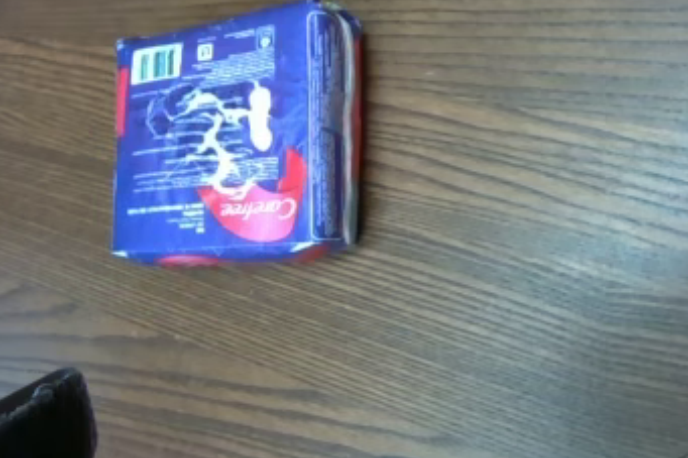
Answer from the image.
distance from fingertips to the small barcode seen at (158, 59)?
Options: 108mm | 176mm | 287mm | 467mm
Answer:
287mm
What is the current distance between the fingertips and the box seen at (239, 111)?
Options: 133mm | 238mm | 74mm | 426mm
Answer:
238mm
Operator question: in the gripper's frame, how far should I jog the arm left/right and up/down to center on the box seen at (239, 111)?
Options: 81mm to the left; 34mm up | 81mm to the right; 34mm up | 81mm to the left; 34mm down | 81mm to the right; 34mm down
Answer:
81mm to the left; 34mm down
